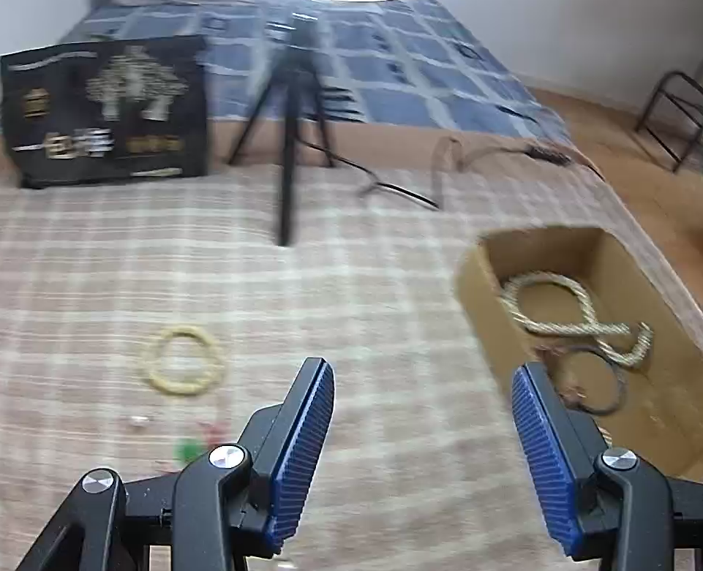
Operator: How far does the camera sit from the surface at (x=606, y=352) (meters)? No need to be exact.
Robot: Estimated at 0.36 meters.
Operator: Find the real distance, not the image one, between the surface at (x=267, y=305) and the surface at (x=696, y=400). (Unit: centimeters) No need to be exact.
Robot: I'd say 38 centimeters.
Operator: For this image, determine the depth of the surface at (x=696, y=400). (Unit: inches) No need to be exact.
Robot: 12 inches or so.
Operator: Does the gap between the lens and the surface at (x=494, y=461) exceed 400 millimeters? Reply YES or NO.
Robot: NO
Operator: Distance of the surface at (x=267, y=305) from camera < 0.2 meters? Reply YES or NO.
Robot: NO
